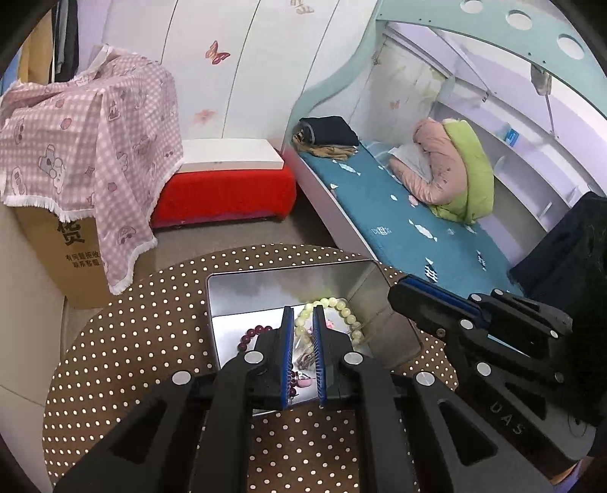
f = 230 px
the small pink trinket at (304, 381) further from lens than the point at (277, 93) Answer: No
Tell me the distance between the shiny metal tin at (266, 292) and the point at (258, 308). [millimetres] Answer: About 30 mm apart.
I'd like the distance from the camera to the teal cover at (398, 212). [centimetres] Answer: The camera is 104.6 cm from the teal cover at (398, 212).
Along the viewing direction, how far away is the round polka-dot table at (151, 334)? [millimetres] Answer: Roughly 164 mm from the viewpoint.
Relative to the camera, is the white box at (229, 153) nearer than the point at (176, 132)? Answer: No
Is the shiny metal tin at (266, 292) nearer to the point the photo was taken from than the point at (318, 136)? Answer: Yes
